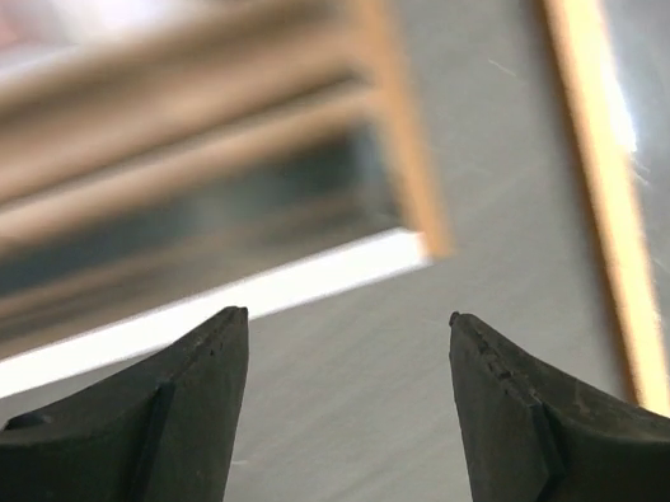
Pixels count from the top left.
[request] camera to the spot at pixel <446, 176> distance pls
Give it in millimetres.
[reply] 237 mm
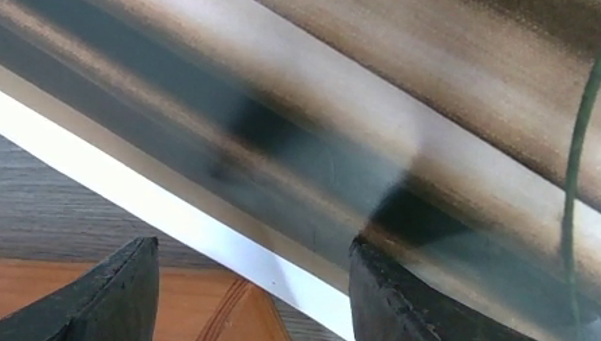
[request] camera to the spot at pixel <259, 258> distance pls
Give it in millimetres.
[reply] 174 mm
